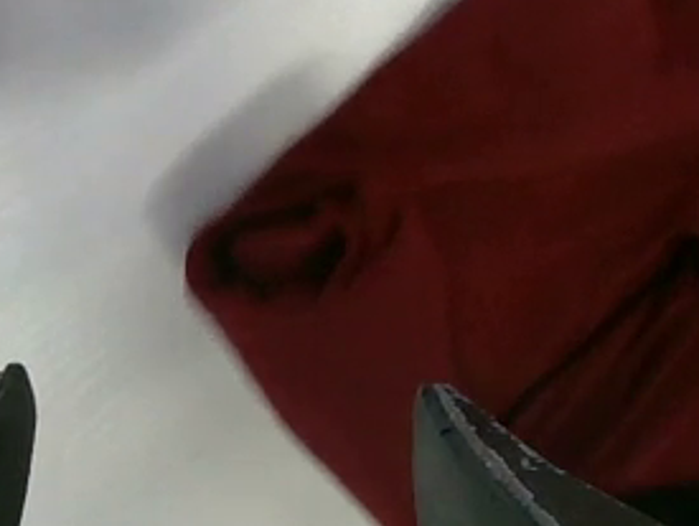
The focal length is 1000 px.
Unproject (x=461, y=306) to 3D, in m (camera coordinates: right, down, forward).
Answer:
(0.030, 0.012, 0.276)

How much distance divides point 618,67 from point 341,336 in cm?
10.0

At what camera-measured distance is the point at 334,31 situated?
226 mm

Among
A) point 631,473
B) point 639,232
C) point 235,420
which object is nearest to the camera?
point 235,420

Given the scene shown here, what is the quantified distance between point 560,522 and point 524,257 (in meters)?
0.193

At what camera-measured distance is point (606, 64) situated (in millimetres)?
263

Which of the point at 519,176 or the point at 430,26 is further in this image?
the point at 519,176

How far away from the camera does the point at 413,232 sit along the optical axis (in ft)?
0.832

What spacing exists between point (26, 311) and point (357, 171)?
83mm

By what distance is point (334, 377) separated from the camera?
0.853 ft

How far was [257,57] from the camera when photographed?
0.218 m

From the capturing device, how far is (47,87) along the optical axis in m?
0.196

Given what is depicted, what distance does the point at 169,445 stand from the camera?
24.9 centimetres

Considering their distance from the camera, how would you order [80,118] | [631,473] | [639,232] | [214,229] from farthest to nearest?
[631,473] → [639,232] → [214,229] → [80,118]

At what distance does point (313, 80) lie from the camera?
228 millimetres

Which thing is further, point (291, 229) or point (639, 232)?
point (639, 232)

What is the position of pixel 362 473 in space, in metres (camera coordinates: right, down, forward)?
(0.003, 0.058, 0.274)

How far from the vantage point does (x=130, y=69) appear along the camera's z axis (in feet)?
0.669

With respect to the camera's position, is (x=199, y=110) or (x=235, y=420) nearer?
(x=199, y=110)

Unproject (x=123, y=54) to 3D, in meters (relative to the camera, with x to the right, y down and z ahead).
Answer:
(-0.047, -0.043, 0.202)

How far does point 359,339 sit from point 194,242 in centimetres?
5.6

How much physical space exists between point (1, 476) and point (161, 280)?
103 mm

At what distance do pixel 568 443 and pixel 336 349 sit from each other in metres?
0.105
